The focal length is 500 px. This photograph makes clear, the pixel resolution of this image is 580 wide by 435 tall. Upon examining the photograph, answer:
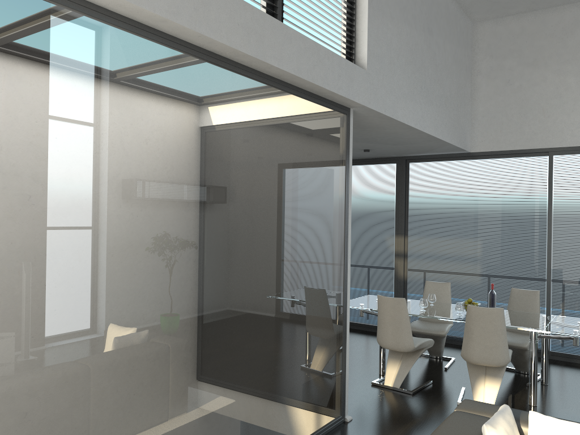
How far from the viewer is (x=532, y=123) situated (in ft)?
21.5

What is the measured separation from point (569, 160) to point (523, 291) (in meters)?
1.83

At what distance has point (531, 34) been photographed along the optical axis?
6580 mm

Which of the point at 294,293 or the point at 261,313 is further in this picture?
the point at 294,293

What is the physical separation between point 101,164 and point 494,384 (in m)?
4.14

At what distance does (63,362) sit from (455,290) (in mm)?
5953

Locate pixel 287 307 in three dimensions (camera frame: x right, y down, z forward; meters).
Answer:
(-0.02, 0.64, 3.59)

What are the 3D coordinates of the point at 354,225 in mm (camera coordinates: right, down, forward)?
(1024, 122, 8004)

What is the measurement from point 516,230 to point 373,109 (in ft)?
11.2

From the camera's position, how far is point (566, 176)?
6.33 m

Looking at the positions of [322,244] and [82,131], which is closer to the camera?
[82,131]

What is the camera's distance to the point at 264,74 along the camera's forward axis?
332 centimetres

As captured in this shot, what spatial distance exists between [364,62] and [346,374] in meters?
2.68

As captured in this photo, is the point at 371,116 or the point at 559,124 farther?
the point at 559,124

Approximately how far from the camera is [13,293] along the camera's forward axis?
2.00 metres

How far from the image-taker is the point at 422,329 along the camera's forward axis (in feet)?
19.6

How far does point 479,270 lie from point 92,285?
19.2 feet

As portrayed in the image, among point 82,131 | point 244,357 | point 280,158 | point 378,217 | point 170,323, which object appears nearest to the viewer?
point 82,131

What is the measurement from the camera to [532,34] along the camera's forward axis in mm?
6574

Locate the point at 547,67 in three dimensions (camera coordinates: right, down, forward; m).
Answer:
(3.32, -1.94, 6.47)

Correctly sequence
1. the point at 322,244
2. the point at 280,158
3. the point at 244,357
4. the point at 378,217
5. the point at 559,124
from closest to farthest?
the point at 244,357 < the point at 280,158 < the point at 322,244 < the point at 559,124 < the point at 378,217

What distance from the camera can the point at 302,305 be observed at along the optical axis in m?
3.76

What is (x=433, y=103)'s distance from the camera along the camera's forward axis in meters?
5.67
